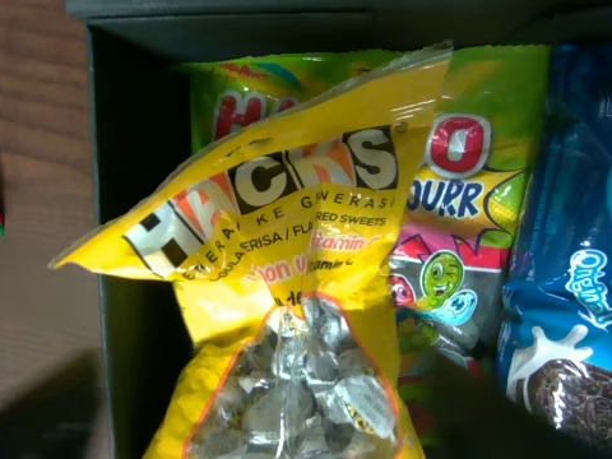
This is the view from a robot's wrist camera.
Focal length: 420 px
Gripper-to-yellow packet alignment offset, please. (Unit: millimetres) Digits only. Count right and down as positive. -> [+3, -21]
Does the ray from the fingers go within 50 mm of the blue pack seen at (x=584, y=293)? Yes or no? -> no
